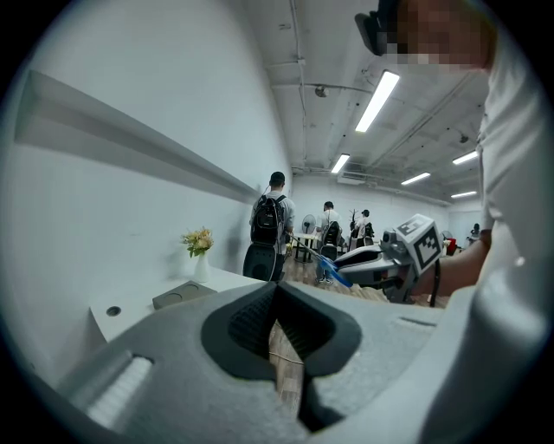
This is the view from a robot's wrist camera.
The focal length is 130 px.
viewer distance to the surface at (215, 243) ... 43.9in
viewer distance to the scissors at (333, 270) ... 7.8in
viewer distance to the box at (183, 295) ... 18.6in
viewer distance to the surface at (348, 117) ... 80.9in
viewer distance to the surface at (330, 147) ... 128.2in
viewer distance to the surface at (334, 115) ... 82.2in
